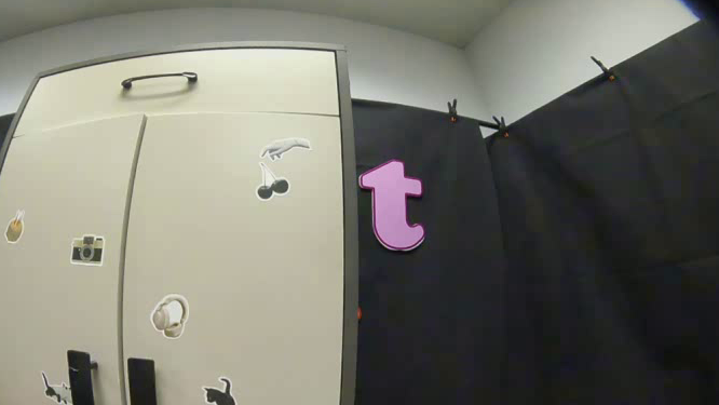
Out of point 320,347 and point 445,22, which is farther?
point 445,22

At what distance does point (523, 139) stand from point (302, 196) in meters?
1.07

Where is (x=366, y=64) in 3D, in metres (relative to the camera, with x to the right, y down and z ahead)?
(0.060, -0.699, 1.442)

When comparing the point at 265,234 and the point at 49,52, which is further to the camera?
the point at 49,52

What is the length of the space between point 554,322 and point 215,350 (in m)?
0.94

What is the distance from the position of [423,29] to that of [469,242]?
1.55 metres

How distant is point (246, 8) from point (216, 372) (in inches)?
73.38

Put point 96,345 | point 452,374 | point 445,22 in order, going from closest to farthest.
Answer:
point 96,345, point 452,374, point 445,22

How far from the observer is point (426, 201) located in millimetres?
912

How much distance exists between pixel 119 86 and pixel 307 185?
0.749ft

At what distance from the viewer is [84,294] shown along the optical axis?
18.6cm

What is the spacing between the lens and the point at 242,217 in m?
0.25

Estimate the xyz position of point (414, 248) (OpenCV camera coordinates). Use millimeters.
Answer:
(136, 125, 843)

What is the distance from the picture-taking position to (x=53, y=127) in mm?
234

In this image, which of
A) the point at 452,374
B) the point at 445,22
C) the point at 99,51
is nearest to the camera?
the point at 452,374

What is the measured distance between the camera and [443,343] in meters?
0.78

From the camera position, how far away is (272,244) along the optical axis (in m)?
0.25

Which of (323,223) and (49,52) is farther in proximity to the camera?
(49,52)

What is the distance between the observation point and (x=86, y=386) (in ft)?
0.47

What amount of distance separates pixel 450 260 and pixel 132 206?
2.572ft

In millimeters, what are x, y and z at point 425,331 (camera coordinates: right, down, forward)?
(172, 340, 778)

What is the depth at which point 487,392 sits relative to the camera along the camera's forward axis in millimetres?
783

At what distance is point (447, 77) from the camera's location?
163.9 cm
